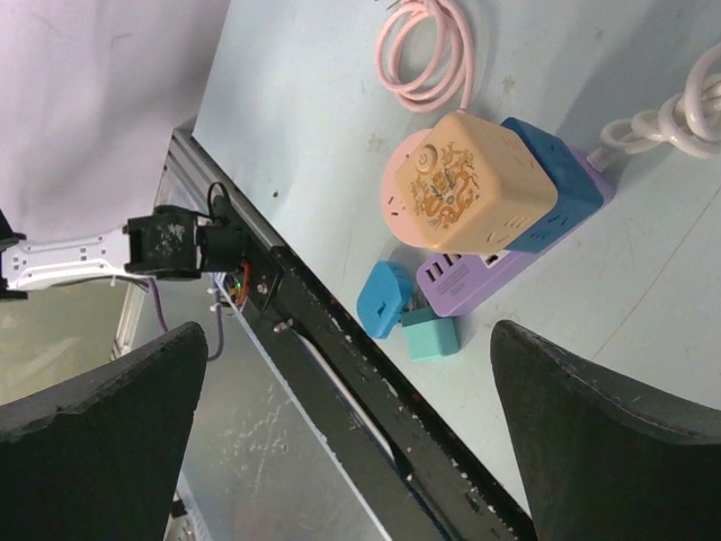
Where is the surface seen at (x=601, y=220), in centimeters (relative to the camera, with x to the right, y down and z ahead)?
(16.7, -3.5, 33.9)

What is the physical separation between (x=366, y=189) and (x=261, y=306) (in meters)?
0.226

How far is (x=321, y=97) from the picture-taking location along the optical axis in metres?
0.553

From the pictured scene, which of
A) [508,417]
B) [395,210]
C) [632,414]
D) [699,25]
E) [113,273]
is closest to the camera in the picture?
[632,414]

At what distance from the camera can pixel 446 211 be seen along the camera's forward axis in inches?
9.68

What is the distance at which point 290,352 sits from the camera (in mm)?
590

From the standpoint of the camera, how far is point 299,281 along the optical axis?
0.581 metres

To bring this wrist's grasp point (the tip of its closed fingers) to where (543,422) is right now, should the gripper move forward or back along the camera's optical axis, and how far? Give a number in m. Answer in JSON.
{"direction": "back", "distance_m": 0.040}

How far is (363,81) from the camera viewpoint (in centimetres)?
50.5

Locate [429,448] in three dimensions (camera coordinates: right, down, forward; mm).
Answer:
(63, 162, 444)

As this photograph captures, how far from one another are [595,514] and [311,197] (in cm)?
50.8

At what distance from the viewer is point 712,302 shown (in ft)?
0.966

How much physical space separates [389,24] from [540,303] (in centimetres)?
28.8

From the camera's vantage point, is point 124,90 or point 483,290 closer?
point 483,290

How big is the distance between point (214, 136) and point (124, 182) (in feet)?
0.746

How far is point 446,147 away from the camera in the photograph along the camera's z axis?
0.808 ft

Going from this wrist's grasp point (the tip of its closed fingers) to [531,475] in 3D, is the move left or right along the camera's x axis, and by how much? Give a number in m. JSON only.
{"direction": "right", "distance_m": 0.046}

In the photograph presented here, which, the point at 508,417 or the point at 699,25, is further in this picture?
the point at 699,25

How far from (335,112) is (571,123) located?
0.266 m

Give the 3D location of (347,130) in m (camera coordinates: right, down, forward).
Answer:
(-0.014, -0.151, 0.522)

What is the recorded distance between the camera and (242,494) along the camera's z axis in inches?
26.57

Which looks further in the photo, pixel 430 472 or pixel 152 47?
pixel 152 47

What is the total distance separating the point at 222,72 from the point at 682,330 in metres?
0.669

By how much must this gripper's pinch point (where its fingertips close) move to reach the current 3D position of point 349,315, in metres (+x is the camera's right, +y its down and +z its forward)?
(-0.008, 0.030, 0.380)

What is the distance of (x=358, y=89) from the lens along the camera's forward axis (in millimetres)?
510

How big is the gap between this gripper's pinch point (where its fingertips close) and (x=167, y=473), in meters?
0.062

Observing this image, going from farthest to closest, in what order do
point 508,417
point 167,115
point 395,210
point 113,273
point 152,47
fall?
point 167,115
point 152,47
point 113,273
point 395,210
point 508,417
